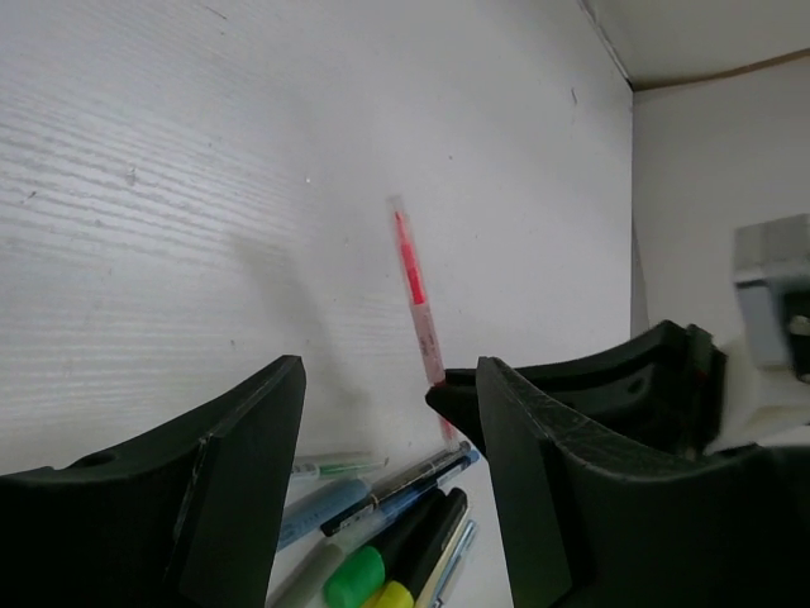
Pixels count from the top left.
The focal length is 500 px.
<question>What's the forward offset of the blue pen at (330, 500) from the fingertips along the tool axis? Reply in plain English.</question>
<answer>Around 0.5 cm forward.</answer>
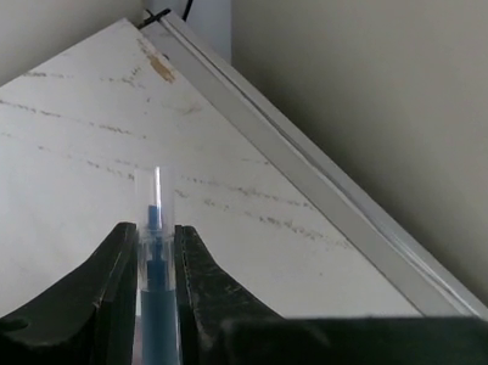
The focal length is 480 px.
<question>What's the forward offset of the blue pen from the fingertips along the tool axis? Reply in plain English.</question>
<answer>Around 12.2 cm forward.</answer>
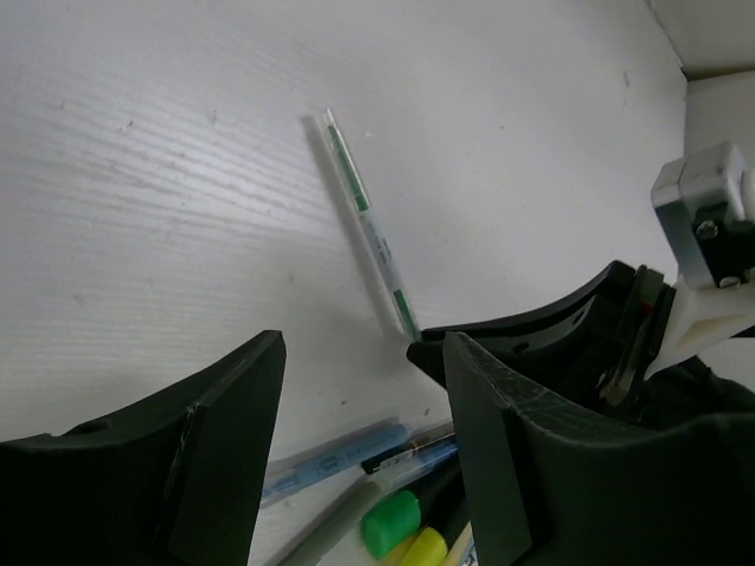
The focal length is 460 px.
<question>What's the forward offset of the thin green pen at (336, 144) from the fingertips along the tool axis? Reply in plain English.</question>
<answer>Around 12.9 cm forward.</answer>
